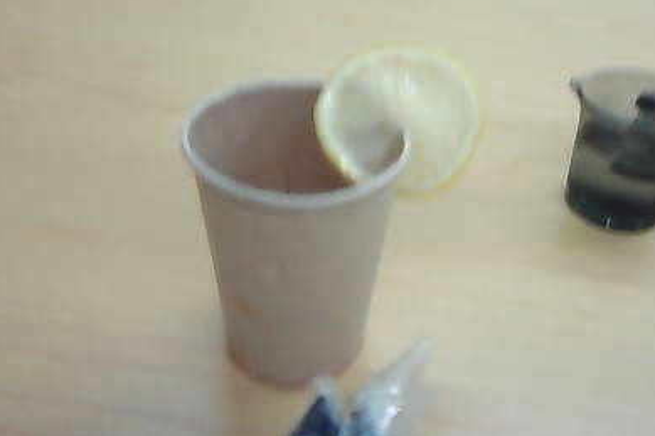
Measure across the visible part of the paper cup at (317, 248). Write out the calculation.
Real span ≈ 11.0 cm
Edges: (280, 81), (344, 369)
Span in the image = √((344 - 280)² + (369 - 81)²) = 295 px
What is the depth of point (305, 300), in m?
0.257
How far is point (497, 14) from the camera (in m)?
0.585
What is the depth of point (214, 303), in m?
0.313
